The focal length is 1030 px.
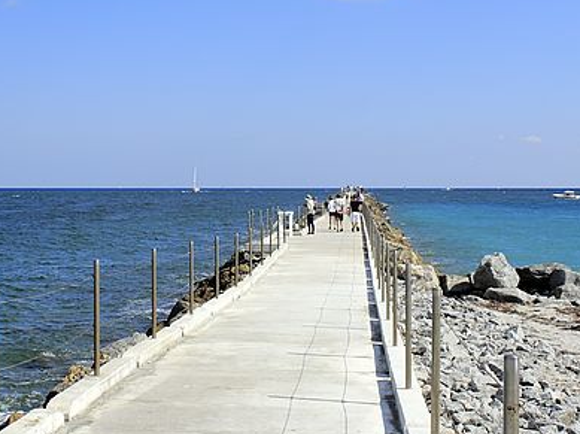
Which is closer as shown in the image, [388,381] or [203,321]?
[388,381]

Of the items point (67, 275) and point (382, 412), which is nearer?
point (382, 412)

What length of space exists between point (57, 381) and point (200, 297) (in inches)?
267

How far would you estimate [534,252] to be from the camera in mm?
49655

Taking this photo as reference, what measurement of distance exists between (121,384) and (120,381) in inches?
2.5

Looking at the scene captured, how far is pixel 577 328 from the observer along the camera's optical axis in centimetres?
2334

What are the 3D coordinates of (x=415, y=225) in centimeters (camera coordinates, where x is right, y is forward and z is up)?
(920, 7613, -68)

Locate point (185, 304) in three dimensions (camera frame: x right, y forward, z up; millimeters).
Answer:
(-2127, 20770, -1795)

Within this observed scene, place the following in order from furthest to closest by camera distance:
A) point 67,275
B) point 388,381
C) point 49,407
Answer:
1. point 67,275
2. point 388,381
3. point 49,407

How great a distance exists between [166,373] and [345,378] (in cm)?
191

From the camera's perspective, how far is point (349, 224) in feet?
156

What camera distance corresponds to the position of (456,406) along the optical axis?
10773 millimetres

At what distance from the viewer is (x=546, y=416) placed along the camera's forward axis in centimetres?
1151

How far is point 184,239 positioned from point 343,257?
26.6 metres

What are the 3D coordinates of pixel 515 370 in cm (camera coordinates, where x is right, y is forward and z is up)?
(100, 460, -68)

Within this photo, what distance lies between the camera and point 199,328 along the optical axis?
14.4 metres

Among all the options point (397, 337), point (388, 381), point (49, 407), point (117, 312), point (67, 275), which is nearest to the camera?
point (49, 407)

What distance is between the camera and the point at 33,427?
7.83m

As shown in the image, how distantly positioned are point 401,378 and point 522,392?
3562 mm

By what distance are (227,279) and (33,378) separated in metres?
9.58

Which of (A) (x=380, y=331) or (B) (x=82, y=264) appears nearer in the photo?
(A) (x=380, y=331)

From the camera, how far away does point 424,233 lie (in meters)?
65.7

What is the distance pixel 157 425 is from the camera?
8.44 meters
